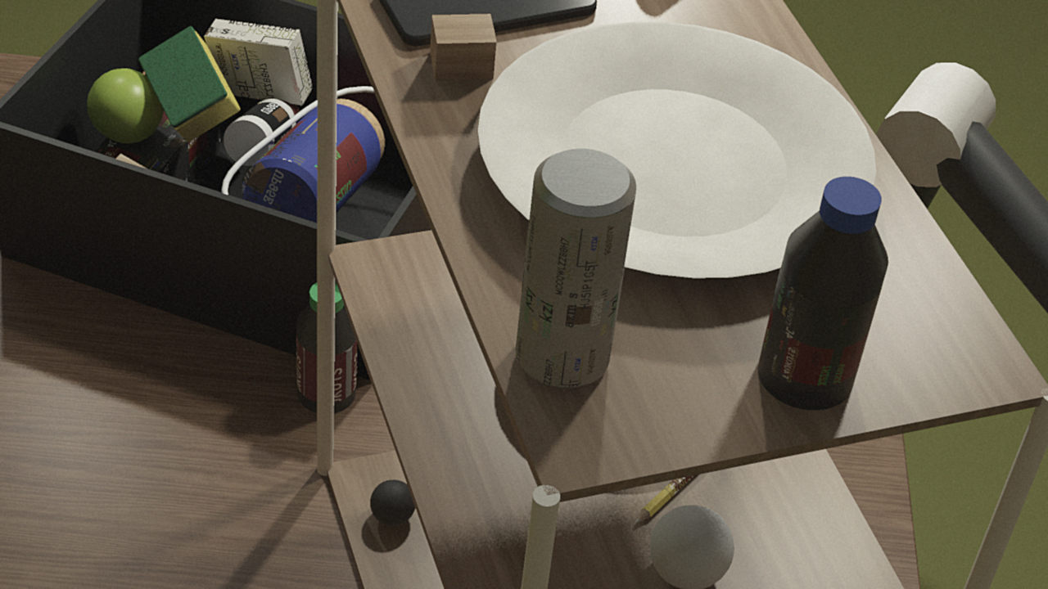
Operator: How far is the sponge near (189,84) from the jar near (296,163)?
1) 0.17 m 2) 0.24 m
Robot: 1
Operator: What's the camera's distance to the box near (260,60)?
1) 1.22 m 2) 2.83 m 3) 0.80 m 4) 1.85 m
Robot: 4
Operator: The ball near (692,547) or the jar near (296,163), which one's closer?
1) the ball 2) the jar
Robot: 1
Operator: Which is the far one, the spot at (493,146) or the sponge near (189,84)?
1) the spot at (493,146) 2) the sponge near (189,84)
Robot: 2
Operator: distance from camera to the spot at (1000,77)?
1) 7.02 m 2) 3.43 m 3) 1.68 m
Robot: 2
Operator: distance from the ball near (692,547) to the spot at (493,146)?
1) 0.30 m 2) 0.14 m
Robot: 1
